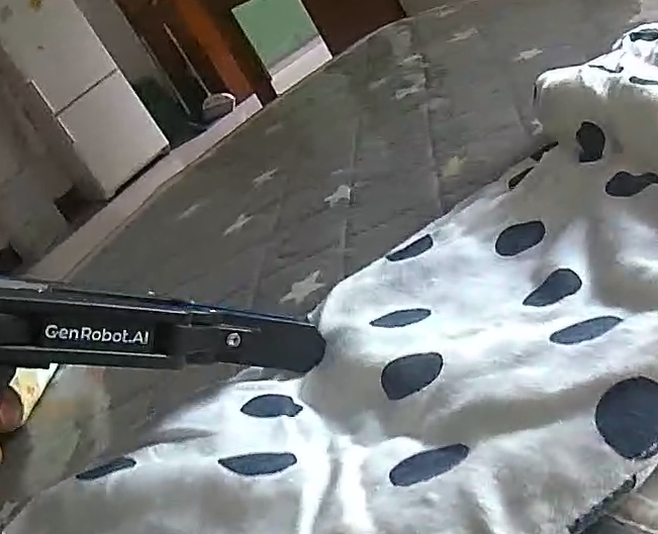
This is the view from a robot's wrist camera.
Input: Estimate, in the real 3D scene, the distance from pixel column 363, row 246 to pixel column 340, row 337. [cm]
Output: approx 10.6 centimetres
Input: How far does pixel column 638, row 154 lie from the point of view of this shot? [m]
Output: 0.292 metres or so.
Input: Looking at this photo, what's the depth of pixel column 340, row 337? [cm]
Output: 28.4 centimetres.
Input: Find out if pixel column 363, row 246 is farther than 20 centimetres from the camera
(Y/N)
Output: Y
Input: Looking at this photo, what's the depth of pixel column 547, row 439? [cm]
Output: I'd say 18.5 centimetres.
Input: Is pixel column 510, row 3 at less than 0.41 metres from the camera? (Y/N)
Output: N
